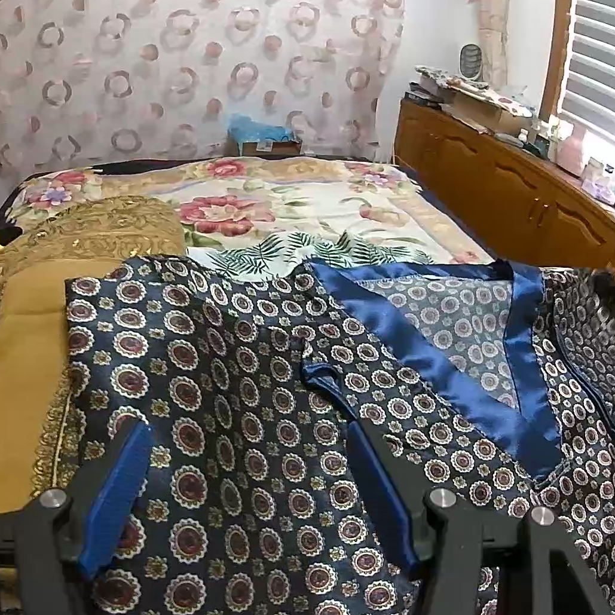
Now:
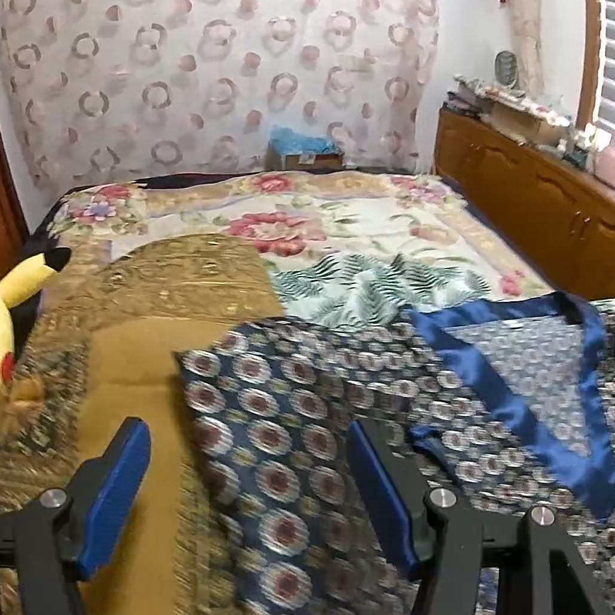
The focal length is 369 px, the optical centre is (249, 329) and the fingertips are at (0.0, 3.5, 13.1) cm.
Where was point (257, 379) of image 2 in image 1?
[136, 301]
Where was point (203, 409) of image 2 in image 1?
[78, 320]
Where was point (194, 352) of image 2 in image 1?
[82, 278]
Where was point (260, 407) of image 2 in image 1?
[133, 322]
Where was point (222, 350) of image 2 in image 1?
[110, 279]
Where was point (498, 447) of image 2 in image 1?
[407, 392]
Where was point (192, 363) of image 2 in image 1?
[76, 285]
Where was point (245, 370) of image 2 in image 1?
[127, 293]
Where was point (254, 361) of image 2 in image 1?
[136, 287]
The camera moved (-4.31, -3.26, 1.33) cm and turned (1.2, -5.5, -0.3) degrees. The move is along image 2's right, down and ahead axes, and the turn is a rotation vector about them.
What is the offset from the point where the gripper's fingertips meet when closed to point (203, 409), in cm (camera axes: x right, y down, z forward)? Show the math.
Match in image 1: (78, 320)
Lens distortion: too large to triangulate
Estimated depth ≈ 14.3 cm
Right of the camera = (x - centre x) × depth / focal length = (203 - 249) × 14.3 / 369 = -1.8 cm
Down from the camera = (y - centre y) × depth / focal length = (409 - 329) × 14.3 / 369 = 3.1 cm
Offset = (right, down, depth) - fingertips = (-1.8, 3.1, 14.3) - (0.0, 3.5, 13.1) = (-1.8, -0.4, 1.2) cm
Would closing now pinch that exact spot? maybe
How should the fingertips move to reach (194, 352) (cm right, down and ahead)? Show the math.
Match in image 1: (82, 278)
Lens distortion: too large to triangulate
Estimated depth ≈ 16.6 cm
Right of the camera = (x - centre x) × depth / focal length = (194 - 249) × 16.6 / 369 = -2.5 cm
Down from the camera = (y - centre y) × depth / focal length = (352 - 329) × 16.6 / 369 = 1.0 cm
Offset = (right, down, depth) - fingertips = (-2.5, 1.0, 16.6) - (0.0, 3.5, 13.1) = (-2.5, -2.5, 3.5) cm
Would closing now pinch that exact spot? no
